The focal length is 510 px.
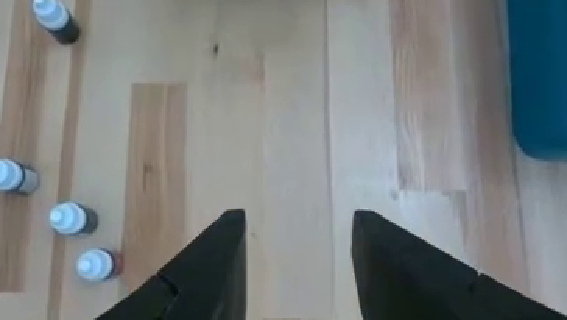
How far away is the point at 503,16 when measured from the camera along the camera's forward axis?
0.363 m

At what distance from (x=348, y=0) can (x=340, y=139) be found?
0.101m

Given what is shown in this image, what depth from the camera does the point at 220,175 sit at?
0.330 m

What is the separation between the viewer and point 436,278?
7.6cm

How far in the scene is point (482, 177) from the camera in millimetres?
341

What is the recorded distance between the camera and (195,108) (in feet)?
1.105

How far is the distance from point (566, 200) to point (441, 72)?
0.115 meters

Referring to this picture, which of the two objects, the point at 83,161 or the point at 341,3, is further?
the point at 341,3

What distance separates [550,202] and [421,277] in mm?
306

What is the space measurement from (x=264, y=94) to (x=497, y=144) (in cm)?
16.0

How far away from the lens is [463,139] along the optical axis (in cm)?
34.4

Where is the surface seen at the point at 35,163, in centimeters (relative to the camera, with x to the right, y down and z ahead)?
(-16.5, 0.2, 32.3)

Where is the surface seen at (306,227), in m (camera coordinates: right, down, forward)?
(0.014, 0.043, 0.327)

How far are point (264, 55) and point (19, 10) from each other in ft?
0.580

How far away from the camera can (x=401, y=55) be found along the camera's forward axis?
13.89 inches

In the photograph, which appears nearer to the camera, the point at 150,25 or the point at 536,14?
the point at 536,14

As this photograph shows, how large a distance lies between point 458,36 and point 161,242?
247mm

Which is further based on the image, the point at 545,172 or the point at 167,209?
the point at 545,172

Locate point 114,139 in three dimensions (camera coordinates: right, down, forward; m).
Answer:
(-0.113, -0.014, 0.329)

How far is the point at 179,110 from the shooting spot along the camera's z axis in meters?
0.336

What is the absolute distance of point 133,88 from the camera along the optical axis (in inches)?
13.25
